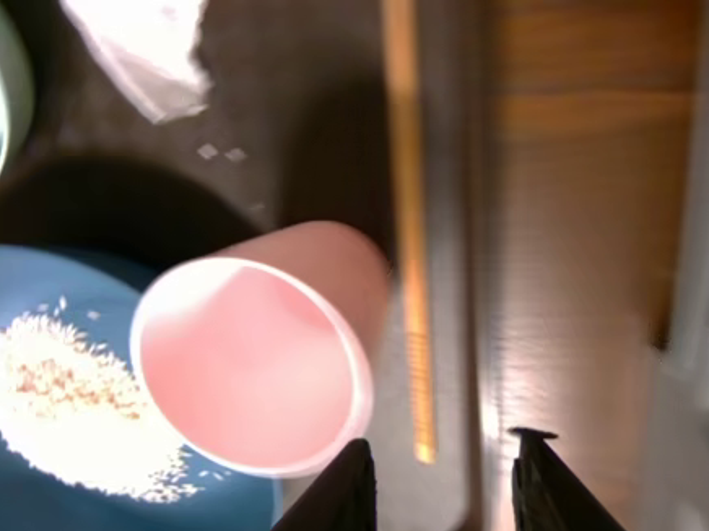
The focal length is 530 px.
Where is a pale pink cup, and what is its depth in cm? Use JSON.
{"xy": [260, 317], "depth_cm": 22.2}
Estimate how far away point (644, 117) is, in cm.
19.9
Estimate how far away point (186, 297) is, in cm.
17.3
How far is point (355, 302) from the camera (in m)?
0.18
